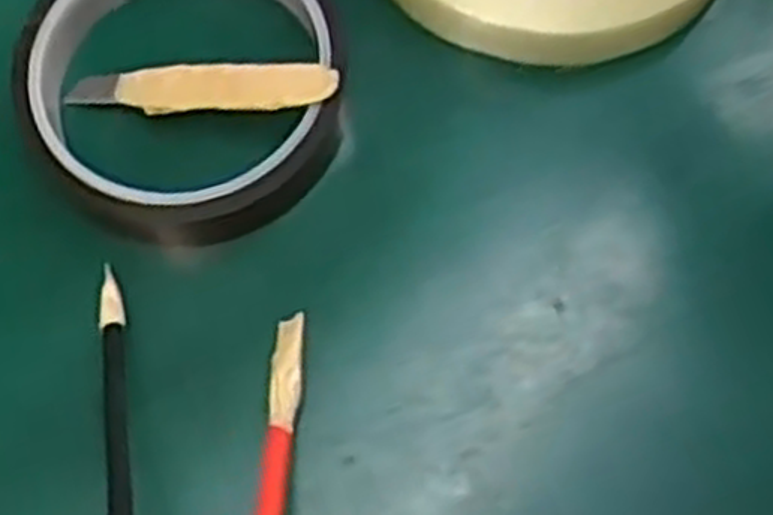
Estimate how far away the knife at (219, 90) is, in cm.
32.4
